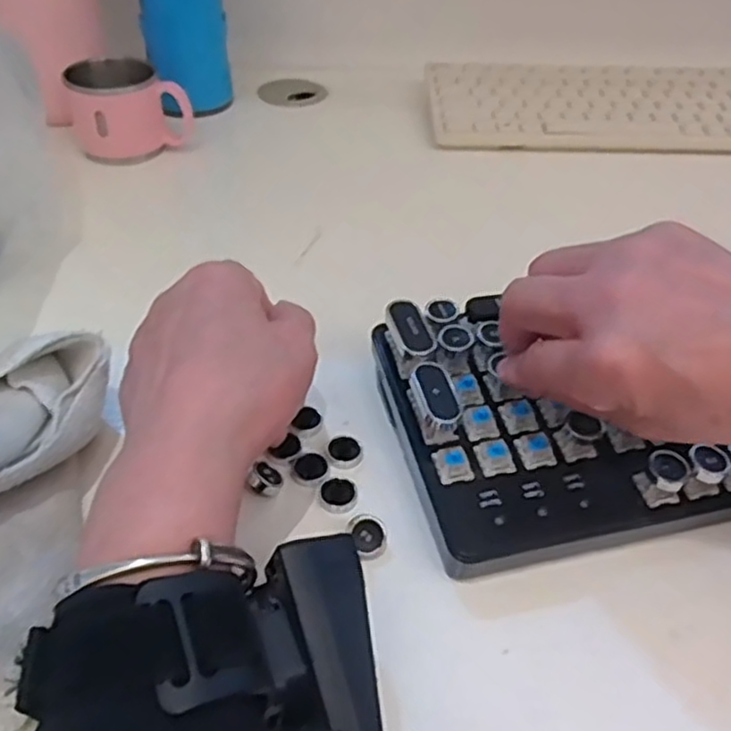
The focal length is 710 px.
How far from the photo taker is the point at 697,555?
0.300 meters

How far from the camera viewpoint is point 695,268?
0.804 ft

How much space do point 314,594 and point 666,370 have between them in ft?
0.444

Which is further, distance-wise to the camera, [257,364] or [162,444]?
[257,364]

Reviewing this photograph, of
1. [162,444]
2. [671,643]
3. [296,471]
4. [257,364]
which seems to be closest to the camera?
[162,444]

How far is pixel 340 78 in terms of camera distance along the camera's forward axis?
67.3 centimetres

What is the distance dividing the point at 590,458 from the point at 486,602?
0.252 feet

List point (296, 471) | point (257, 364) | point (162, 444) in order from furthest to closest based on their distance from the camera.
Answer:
point (296, 471) > point (257, 364) > point (162, 444)

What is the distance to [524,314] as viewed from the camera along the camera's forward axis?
0.903 feet

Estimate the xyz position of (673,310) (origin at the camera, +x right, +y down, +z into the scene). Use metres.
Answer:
(0.103, -0.018, 0.237)

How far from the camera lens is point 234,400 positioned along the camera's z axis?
234 millimetres

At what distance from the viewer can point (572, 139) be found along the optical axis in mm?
563

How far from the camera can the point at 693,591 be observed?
28.8 cm

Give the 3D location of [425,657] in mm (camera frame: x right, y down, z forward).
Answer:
(22, 109, 263)

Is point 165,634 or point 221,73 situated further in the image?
point 221,73

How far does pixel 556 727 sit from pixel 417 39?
25.98 inches

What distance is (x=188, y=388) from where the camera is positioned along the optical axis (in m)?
0.234

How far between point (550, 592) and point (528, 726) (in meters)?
0.054

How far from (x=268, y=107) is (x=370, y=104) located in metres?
0.090

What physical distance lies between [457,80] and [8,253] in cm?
39.2

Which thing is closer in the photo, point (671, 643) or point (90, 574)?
point (90, 574)

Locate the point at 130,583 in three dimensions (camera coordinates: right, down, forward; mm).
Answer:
(-64, 59, 192)

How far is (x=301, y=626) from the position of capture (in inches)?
8.69
